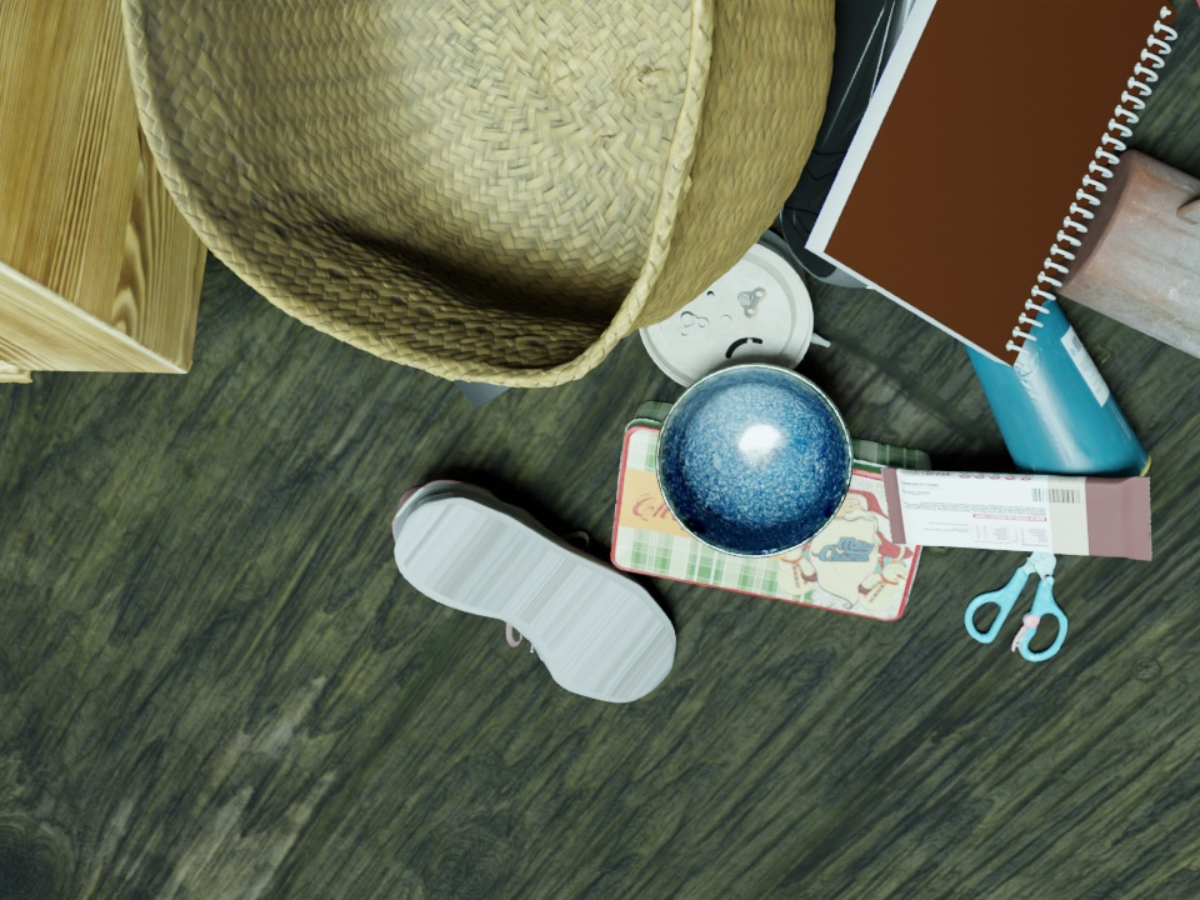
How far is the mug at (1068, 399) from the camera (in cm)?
69.5
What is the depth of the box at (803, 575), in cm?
76.4
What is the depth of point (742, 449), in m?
0.659
